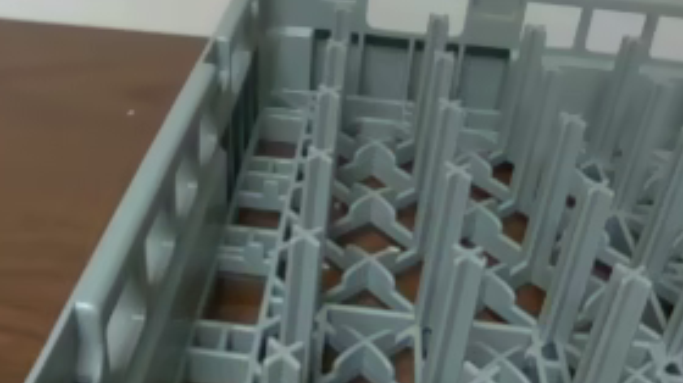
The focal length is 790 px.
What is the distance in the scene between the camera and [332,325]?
0.332 metres

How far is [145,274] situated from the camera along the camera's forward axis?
0.833ft

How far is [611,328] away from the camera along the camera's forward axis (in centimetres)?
26.2

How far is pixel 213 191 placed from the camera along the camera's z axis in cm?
35.0

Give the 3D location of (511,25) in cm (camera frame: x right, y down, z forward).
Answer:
(10.3, -10.2, 48.5)

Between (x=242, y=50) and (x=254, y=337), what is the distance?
165 mm

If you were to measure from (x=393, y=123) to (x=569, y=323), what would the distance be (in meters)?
0.196

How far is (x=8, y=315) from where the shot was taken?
343mm

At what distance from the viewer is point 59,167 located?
1.455ft

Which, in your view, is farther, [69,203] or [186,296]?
[69,203]

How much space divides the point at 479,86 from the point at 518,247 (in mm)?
142

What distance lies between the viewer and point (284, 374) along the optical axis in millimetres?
213

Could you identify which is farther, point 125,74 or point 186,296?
point 125,74

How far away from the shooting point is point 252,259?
0.364m

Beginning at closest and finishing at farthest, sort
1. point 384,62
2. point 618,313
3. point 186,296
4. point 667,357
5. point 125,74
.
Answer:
point 618,313, point 186,296, point 667,357, point 384,62, point 125,74

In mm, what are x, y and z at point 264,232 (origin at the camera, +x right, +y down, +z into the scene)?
(-37, 20, 382)

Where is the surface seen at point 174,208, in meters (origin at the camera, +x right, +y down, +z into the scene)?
(-0.061, 0.006, 0.288)

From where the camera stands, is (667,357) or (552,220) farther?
(552,220)

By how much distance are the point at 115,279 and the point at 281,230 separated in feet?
0.556

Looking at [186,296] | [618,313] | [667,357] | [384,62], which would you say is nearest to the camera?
[618,313]

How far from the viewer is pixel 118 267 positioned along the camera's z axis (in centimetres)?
22.5

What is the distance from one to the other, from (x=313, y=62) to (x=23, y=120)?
0.607 feet

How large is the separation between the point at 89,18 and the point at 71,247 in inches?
11.31
